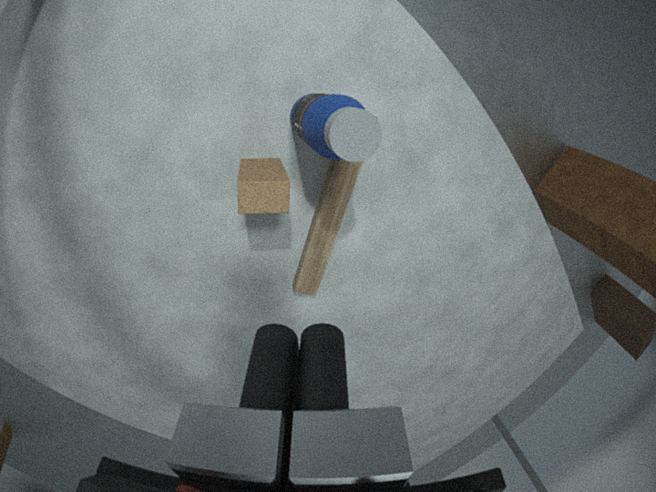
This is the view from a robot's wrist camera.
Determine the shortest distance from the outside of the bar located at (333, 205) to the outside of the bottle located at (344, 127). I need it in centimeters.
0.6 cm
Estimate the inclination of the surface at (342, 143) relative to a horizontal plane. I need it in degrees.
0 degrees
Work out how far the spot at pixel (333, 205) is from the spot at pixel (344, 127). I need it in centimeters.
13.7 cm
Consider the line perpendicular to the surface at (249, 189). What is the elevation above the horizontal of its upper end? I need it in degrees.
90 degrees
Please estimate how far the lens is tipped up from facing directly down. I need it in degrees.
31 degrees
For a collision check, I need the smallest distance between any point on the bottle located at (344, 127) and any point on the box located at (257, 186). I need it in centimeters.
2.6 cm
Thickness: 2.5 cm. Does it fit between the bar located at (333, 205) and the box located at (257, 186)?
yes
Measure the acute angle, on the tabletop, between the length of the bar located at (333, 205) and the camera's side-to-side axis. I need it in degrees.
72 degrees
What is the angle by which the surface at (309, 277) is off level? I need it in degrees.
0 degrees
